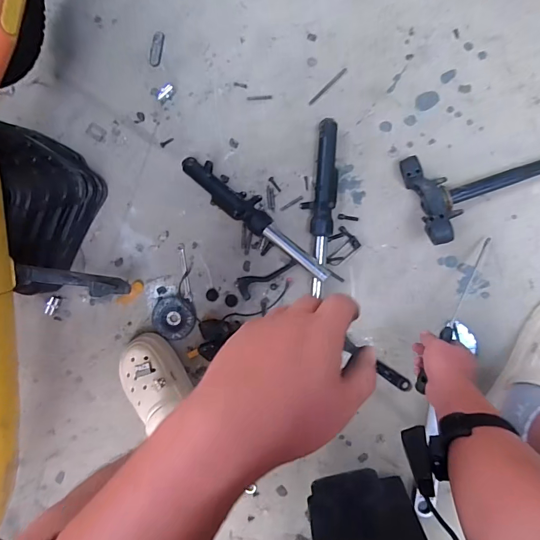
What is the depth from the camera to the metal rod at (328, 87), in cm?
72.0
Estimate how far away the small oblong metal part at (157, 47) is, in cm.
76.6
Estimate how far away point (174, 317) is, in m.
0.737
